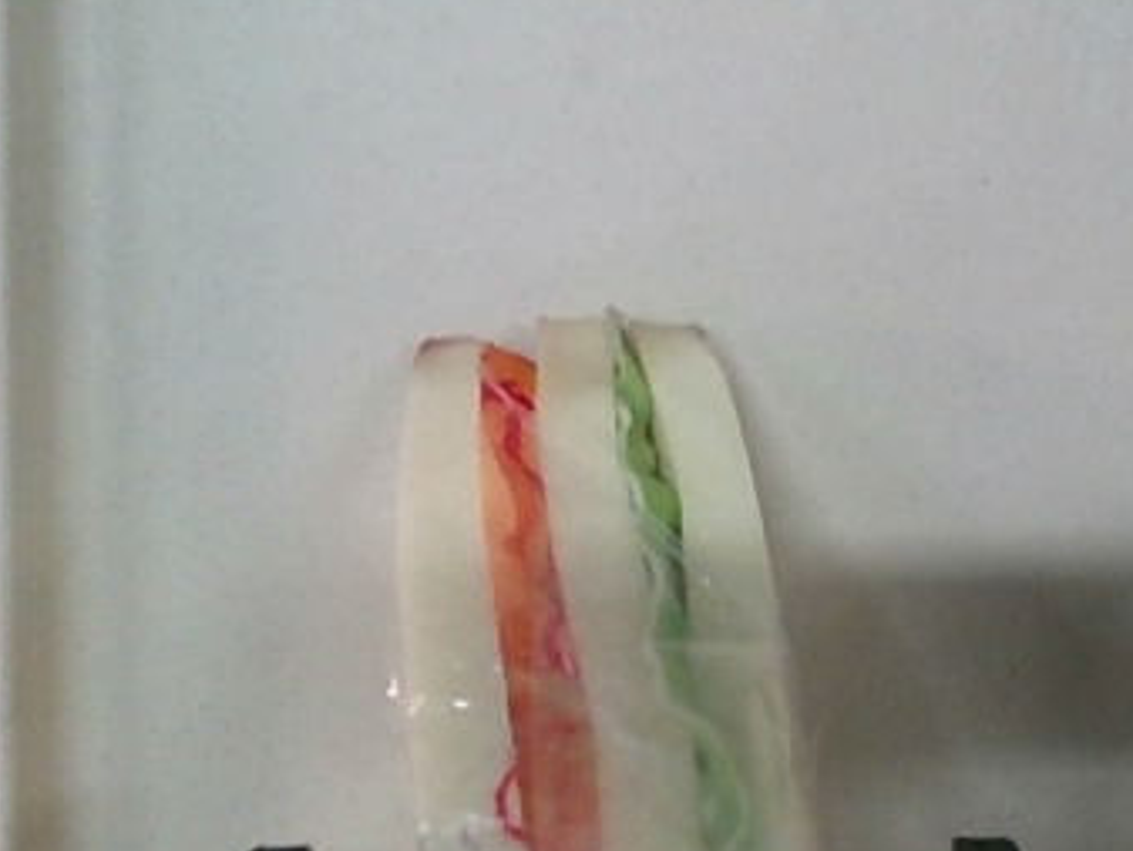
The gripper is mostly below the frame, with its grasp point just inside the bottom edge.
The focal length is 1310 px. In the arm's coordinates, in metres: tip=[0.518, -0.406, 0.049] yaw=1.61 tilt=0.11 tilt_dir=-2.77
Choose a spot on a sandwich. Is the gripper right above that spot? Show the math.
Sandwich: pixel (616, 755)
Going straight down, the gripper lands at: (622, 820)
Gap right in the image ≈ 0.000 m
Gap up in the image ≈ 0.012 m
Image right, in the arm's axes = (cos(yaw), sin(yaw)) = (cos(1.61), sin(1.61)) = (-0.039, 0.999)
Image up, in the arm's axes = (-sin(yaw), cos(yaw)) = (-0.999, -0.039)
Move = gap right × image right + gap up × image up = 0.000 × (-0.039, 0.999) + 0.012 × (-0.999, -0.039) = (-0.012, 0.000) m
Goal = tip + move = (0.518, -0.406) + (-0.012, 0.000) = (0.506, -0.406) m
Distance to move = √((-0.012)² + 0.000²) = 0.012 m
Lined up (within 0.02 m)? 0.012 < 0.02, so yes
